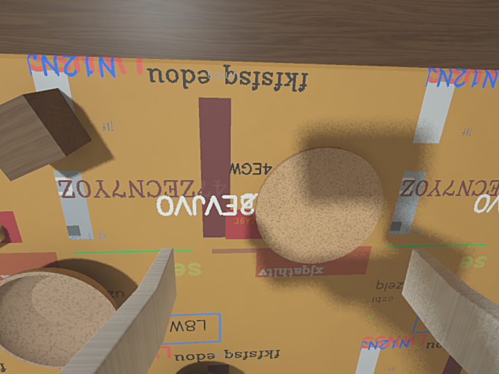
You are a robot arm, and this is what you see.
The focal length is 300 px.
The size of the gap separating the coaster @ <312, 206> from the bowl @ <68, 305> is 10.3 cm.
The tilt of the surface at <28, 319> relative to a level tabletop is 40 deg.
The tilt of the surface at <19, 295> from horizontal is 40 deg.
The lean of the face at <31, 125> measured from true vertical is 90 deg.
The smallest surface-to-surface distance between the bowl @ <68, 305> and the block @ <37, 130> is 5.9 cm.
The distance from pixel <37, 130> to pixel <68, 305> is 13.4 cm.
